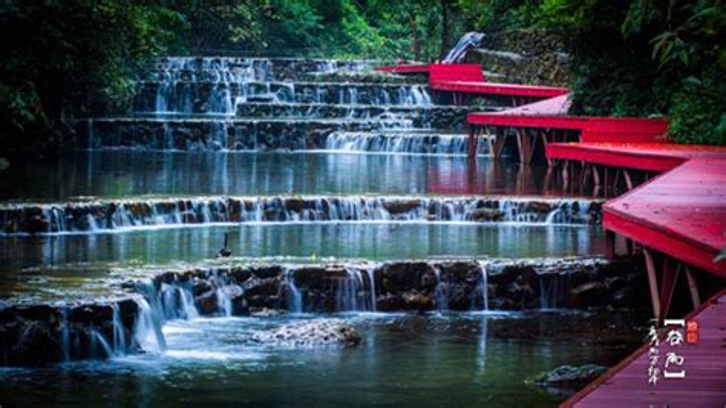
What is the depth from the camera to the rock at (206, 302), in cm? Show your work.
Edges: (208, 291), (208, 315)
Real size parallel to the image plane ≈ 29.8 cm
Size in the image = 315 - 291 = 24 px
Focal length ≈ 1620 px
Distance = focal length * real size / size in the image = 1620 * 29.8 / 24 = 2011.5 cm
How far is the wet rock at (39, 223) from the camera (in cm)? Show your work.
Edges: (27, 223), (49, 223)
Real size parallel to the image plane ≈ 33.6 cm
Size in the image = 49 - 27 = 22 px
Distance = focal length * real size / size in the image = 1620 * 33.6 / 22 = 2474.2 cm
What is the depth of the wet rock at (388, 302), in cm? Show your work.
Edges: (376, 302), (405, 302)
Real size parallel to the image plane ≈ 36.5 cm
Size in the image = 405 - 376 = 29 px
Distance = focal length * real size / size in the image = 1620 * 36.5 / 29 = 2039.0 cm
